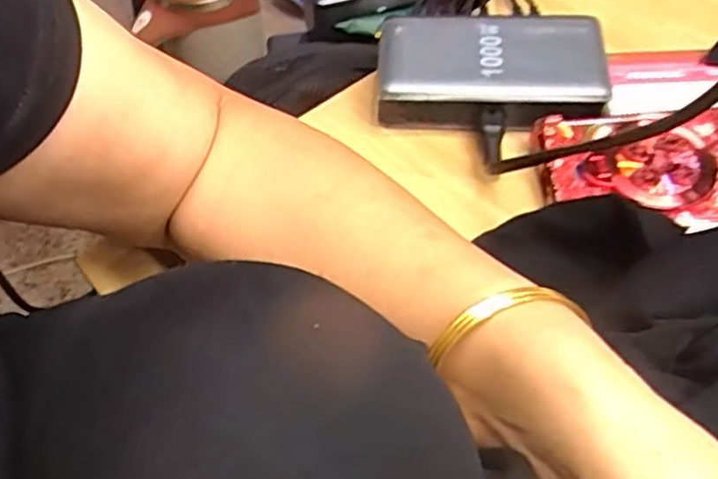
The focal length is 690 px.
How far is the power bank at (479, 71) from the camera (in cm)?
40.9
